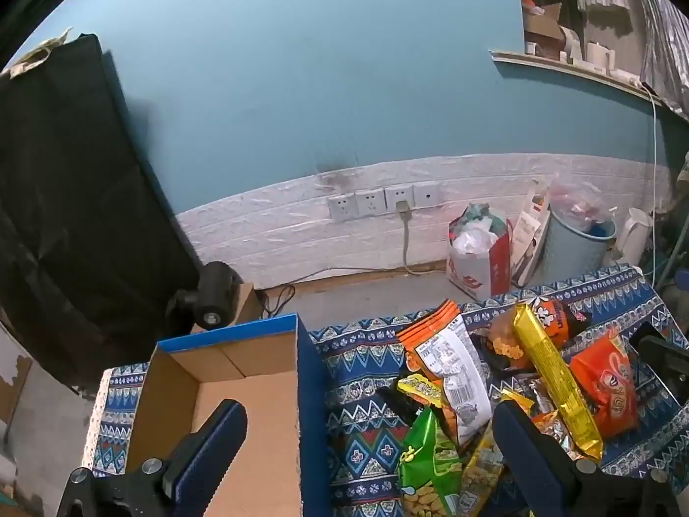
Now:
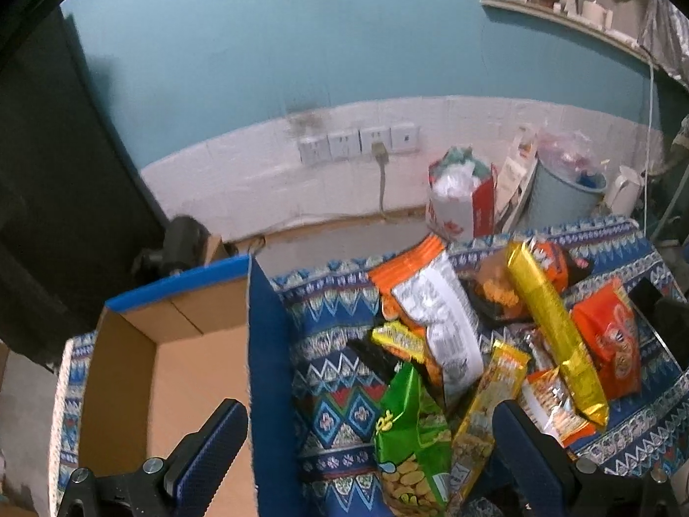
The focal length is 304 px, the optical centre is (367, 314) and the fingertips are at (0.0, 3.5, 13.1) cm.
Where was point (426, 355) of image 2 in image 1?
[442, 402]
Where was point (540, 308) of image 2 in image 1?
[541, 360]
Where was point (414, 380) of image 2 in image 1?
[432, 421]
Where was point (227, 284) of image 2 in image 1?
[276, 337]
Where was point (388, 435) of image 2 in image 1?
[410, 465]
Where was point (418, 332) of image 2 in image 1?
[436, 383]
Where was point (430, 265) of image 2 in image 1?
[447, 326]
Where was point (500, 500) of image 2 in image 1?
out of view
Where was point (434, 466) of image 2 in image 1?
[446, 489]
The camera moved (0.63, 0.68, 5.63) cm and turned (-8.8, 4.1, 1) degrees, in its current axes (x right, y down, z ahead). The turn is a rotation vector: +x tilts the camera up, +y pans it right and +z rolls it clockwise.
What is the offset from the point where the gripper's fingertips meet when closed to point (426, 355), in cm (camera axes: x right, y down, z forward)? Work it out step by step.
Match in image 1: (442, 402)
Lens distortion: small
With the camera's turn undone = (442, 402) rotated by (8.8, -4.1, -1) degrees = (418, 351)
Parallax in x = 418 - 426 = -8 px, too small to triangulate
Estimated depth ≈ 27.7 cm
Right of the camera ≈ 5.4 cm
Down from the camera ≈ 3.9 cm
Offset = (right, down, depth) - fingertips = (5.4, 3.9, 27.7) - (0.0, 3.5, 13.1) = (5.4, 0.4, 14.6) cm
Between the fingers? no
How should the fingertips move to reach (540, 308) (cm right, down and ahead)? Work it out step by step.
Match in image 1: (541, 360)
Lens distortion: too large to triangulate
Estimated depth ≈ 25.5 cm
Right of the camera ≈ 16.5 cm
Down from the camera ≈ -0.6 cm
Offset = (right, down, depth) - fingertips = (16.5, -0.6, 25.5) - (0.0, 3.5, 13.1) = (16.5, -4.1, 12.4) cm
Between the fingers? no
